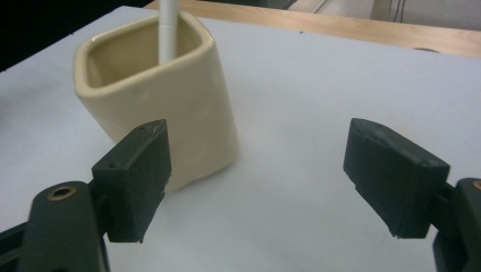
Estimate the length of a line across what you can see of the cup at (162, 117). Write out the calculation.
True size ≈ 12.5 cm
Edge pixels: (130, 24), (185, 184)
Apparent size = √((185 − 130)² + (184 − 24)²) = 169 px
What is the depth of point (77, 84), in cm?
13.2
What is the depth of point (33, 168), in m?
0.25
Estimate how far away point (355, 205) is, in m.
0.18
